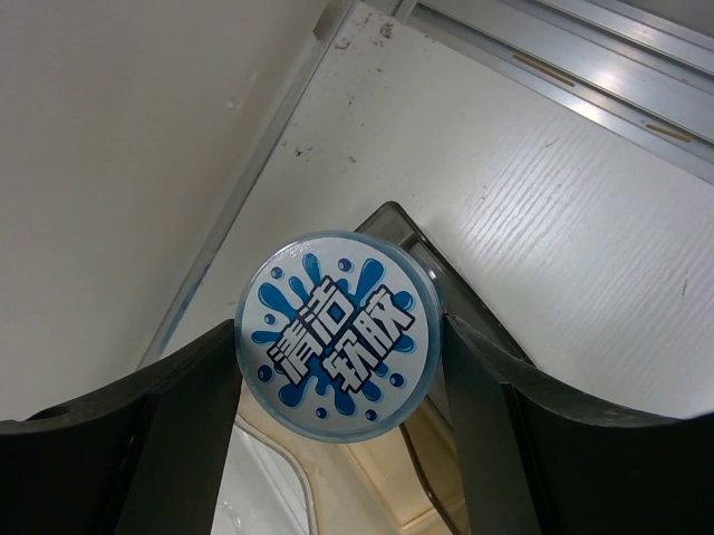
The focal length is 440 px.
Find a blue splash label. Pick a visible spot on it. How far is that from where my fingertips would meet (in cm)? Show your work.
Where the fingertips would meet: pixel (343, 327), depth ≈ 14.9 cm
Blue splash label: pixel (333, 333), depth ≈ 13.0 cm
Ahead = object depth - fingertip depth = 13.0 - 14.9 = -1.9 cm
Right of the fingertips ≈ -0.2 cm
Down from the fingertips ≈ -0.1 cm
Straight-line distance = sqrt(ahead^2 + right^2 + down^2) = sqrt((-1.9)^2 + (-0.2)^2 + (-0.1)^2) = 1.9 cm
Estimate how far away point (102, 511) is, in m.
0.066
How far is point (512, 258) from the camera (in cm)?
26.2
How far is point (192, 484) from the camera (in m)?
0.098
